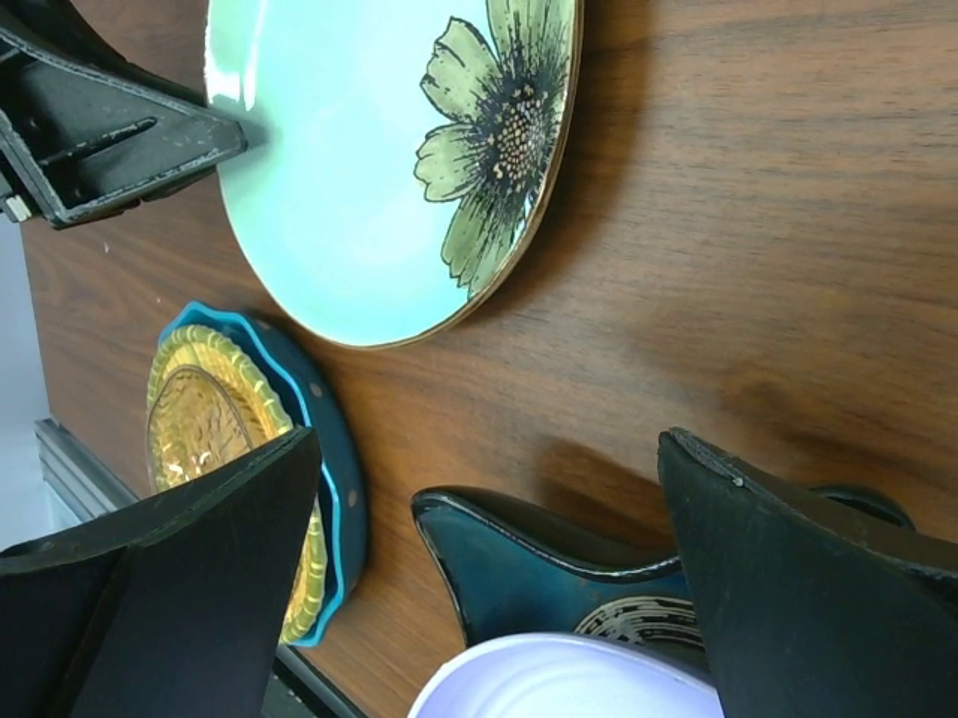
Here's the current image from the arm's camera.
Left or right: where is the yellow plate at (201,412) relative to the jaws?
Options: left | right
left
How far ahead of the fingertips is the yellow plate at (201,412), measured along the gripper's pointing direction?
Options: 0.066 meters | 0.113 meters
0.113 meters
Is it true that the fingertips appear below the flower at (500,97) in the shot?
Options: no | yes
yes
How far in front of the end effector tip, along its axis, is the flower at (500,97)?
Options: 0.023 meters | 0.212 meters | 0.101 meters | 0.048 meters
0.101 meters
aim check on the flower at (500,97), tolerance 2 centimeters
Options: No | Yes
No
